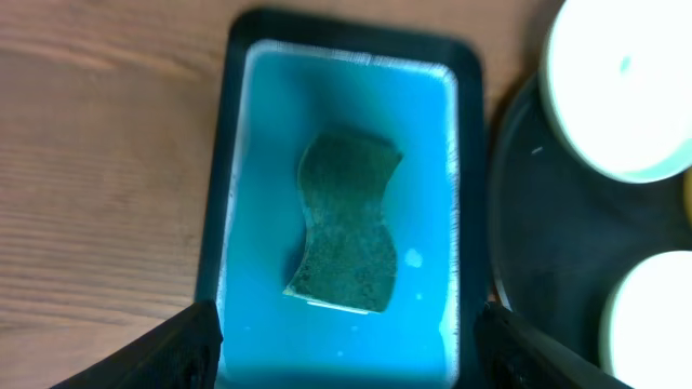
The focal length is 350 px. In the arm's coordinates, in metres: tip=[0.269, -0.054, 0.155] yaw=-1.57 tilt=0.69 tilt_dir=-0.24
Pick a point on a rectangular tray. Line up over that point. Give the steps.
Rectangular tray: at (322, 75)
Spot straight below the gripper: (306, 290)
Gap right in the image ≈ 0.010 m
Gap up in the image ≈ 0.165 m
Image right, in the arm's axes = (cos(yaw), sin(yaw)) = (cos(-1.57), sin(-1.57)) = (0.001, -1.000)
Image up, in the arm's axes = (-sin(yaw), cos(yaw)) = (1.000, 0.001)
Move = gap right · image right + gap up · image up = 0.010 · (0.001, -1.000) + 0.165 · (1.000, 0.001) = (0.165, -0.010) m
New position = tip + move = (0.269, -0.054) + (0.165, -0.010) = (0.434, -0.064) m
Length of the move = √(0.165² + (-0.010)²) = 0.165 m
Lined up before moving (within 0.02 m)? 0.165 ≥ 0.02, so no
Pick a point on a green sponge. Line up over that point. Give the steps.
Green sponge: at (344, 277)
Spot straight below the gripper: (306, 290)
Gap right in the image ≈ 0.025 m
Gap up in the image ≈ 0.009 m
Image right, in the arm's axes = (cos(yaw), sin(yaw)) = (cos(-1.57), sin(-1.57)) = (0.001, -1.000)
Image up, in the arm's axes = (-sin(yaw), cos(yaw)) = (1.000, 0.001)
Move = gap right · image right + gap up · image up = 0.025 · (0.001, -1.000) + 0.009 · (1.000, 0.001) = (0.009, -0.025) m
New position = tip + move = (0.269, -0.054) + (0.009, -0.025) = (0.278, -0.079) m
Length of the move = √(0.009² + (-0.025)²) = 0.027 m
Lined up before moving (within 0.02 m)? 0.027 ≥ 0.02, so no
